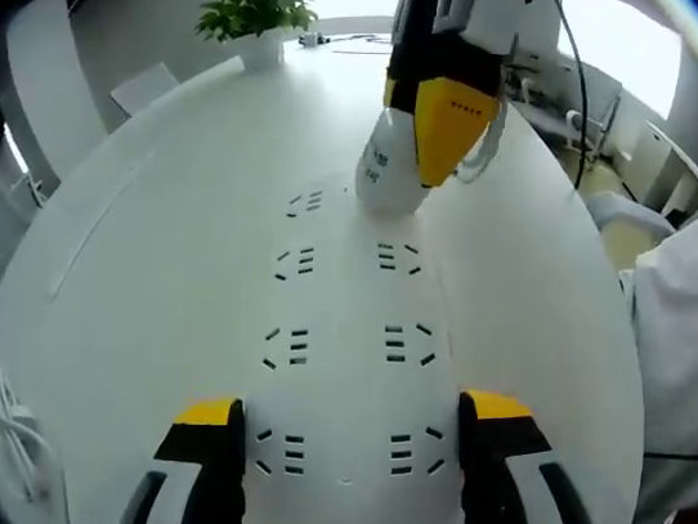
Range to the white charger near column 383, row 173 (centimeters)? Maybe 13.6 centimeters.
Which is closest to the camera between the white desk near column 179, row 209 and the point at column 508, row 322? The closer one is the point at column 508, row 322.
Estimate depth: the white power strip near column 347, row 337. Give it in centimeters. The white power strip near column 347, row 337 sits about 10.5 centimeters away.
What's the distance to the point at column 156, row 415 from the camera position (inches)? Its depth is about 4.5 inches.
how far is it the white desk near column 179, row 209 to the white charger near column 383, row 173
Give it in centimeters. Somewhere around 20.5 centimeters.
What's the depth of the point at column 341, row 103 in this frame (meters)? Maybe 0.347 meters.
